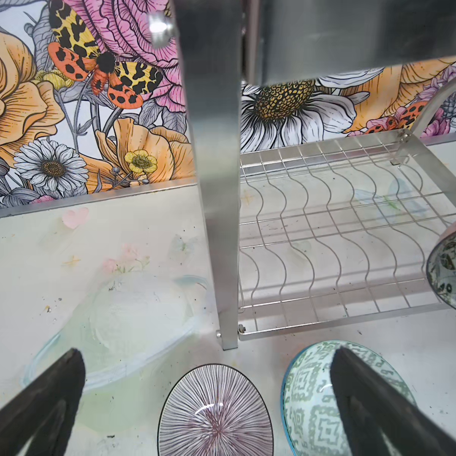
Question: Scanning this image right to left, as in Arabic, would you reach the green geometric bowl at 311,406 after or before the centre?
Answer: before

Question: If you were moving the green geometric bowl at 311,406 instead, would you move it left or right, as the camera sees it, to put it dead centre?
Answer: left

